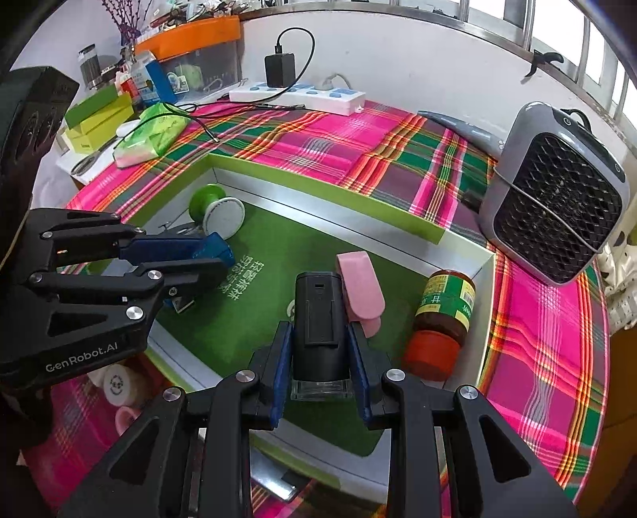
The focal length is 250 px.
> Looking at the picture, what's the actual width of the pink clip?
1.9 cm
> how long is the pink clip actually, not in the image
4.7 cm
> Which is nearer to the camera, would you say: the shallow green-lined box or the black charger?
the shallow green-lined box
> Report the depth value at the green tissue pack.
24.5 cm
